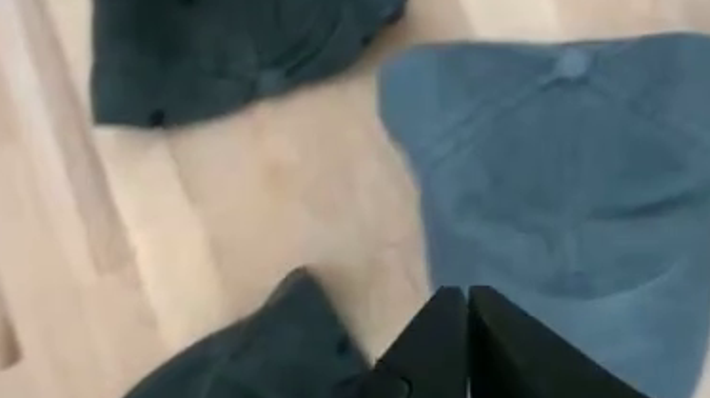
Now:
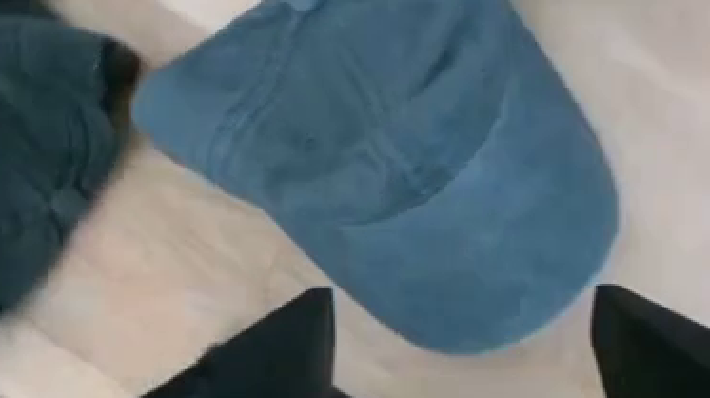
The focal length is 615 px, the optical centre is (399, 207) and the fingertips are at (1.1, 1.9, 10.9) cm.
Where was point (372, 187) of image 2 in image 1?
[540, 264]
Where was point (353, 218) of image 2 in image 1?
[506, 272]
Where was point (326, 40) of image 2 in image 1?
[566, 109]
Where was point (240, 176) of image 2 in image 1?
[442, 180]
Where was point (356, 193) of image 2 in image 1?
[525, 259]
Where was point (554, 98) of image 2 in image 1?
[702, 285]
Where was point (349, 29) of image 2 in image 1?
[587, 113]
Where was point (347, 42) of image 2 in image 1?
[580, 124]
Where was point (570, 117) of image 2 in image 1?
[704, 307]
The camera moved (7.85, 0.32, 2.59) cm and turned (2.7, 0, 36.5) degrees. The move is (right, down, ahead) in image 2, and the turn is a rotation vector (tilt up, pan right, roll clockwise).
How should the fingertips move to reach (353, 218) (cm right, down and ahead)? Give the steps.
Same point in image 1: (506, 272)
Lens distortion: small
Without the rotation = (506, 272) rotated by (-2.7, 0, -36.5) degrees = (533, 223)
Shift in x = 533 − 353 = 180 px
Pixels from centre = 533 − 399 = 134 px
Depth = (focal length × move right − pixels from centre × move ahead) / shift = (615 × 7.85 − 134 × 2.59) / 180 = (4827.75 − 347.06) / 180 = 4480.69 / 180 = 24.9 cm
Right of the camera = (x − centre x) × depth / focal length = (353 − 399) × 24.9 / 615 = -1.9 cm
Down from the camera = (y − centre y) × depth / focal length = (218 − 207) × 24.9 / 615 = 0.4 cm
Offset = (right, down, depth) − fingertips = (-1.9, 0.4, 24.9) − (1.1, 1.9, 10.9) = (-3.0, -1.5, 14.0) cm
Between the fingers? no
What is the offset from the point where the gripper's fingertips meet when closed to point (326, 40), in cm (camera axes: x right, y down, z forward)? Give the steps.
Same point in image 1: (566, 109)
Lens distortion: small
Without the rotation = (566, 109) rotated by (-2.7, 0, -36.5) degrees = (483, 58)
Shift in x = 483 − 326 = 157 px
Pixels from centre = 483 − 399 = 84 px
Depth = (focal length × move right − pixels from centre × move ahead) / shift = (615 × 7.85 − 84 × 2.59) / 157 = (4827.75 − 217.56) / 157 = 4610.19 / 157 = 29.4 cm
Right of the camera = (x − centre x) × depth / focal length = (326 − 399) × 29.4 / 615 = -3.5 cm
Down from the camera = (y − centre y) × depth / focal length = (40 − 207) × 29.4 / 615 = -8.0 cm
Offset = (right, down, depth) − fingertips = (-3.5, -8.0, 29.4) − (1.1, 1.9, 10.9) = (-4.6, -9.9, 18.5) cm
Between the fingers? no
